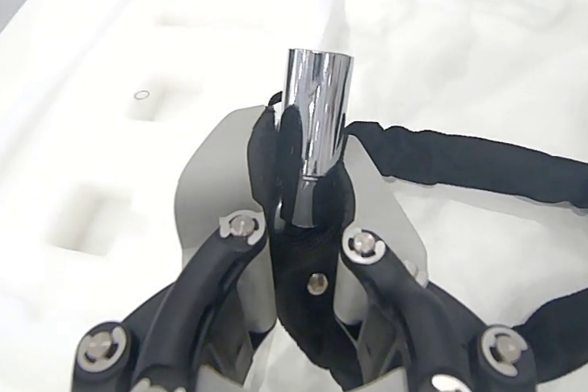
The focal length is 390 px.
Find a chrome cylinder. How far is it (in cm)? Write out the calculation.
Location: (316, 88)
Endpoints: (301, 227), (320, 51)
Apparent size = sqrt((320 - 301)^2 + (227 - 51)^2) = 177 px
True size ≈ 4.9 cm
Depth = focal length * true size / apparent size = 390 * 4.9 / 177 = 10.8 cm
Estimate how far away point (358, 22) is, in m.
0.342
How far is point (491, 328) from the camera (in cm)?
7.4
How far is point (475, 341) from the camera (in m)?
0.072
